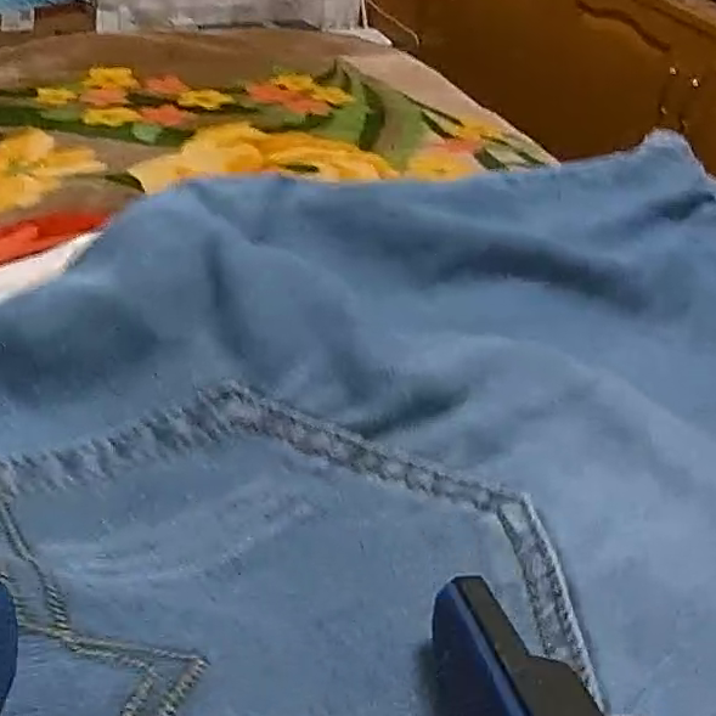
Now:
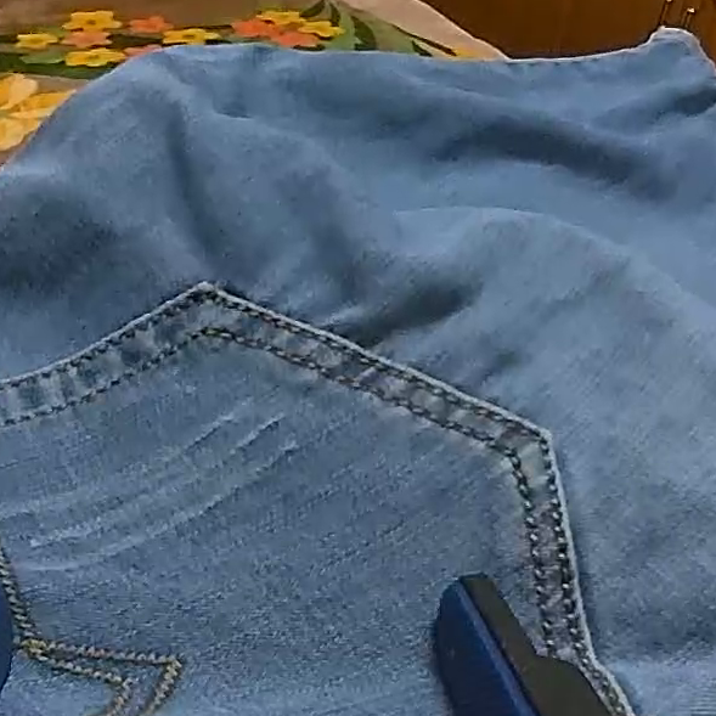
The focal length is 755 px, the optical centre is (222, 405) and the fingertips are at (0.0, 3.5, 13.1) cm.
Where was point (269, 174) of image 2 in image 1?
[293, 298]
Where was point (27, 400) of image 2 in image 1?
[68, 468]
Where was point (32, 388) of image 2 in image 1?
[73, 458]
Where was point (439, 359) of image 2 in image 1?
[433, 447]
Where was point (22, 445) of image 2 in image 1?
[63, 502]
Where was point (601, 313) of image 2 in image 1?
[573, 420]
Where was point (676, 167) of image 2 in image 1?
[654, 281]
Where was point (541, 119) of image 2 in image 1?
[532, 243]
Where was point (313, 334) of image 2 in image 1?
[324, 431]
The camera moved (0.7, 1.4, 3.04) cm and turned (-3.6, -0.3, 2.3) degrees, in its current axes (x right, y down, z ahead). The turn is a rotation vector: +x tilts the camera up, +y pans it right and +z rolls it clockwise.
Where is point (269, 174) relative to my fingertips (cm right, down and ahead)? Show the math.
Same point in image 1: (293, 298)
Lens distortion: too large to triangulate
Depth ≈ 16.4 cm
Right of the camera ≈ 1.1 cm
Down from the camera ≈ -5.2 cm
Offset = (right, down, depth) − fingertips = (1.1, -5.2, 16.4) − (0.0, 3.5, 13.1) = (1.1, -8.7, 3.3) cm
Would the fingertips close on that exact spot? no
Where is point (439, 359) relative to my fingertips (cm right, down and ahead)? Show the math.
Same point in image 1: (433, 447)
Lens distortion: too large to triangulate
Depth ≈ 14.4 cm
Right of the camera ≈ 4.3 cm
Down from the camera ≈ -0.9 cm
Offset = (right, down, depth) − fingertips = (4.3, -0.9, 14.4) − (0.0, 3.5, 13.1) = (4.3, -4.4, 1.3) cm
Would the fingertips close on that exact spot? no
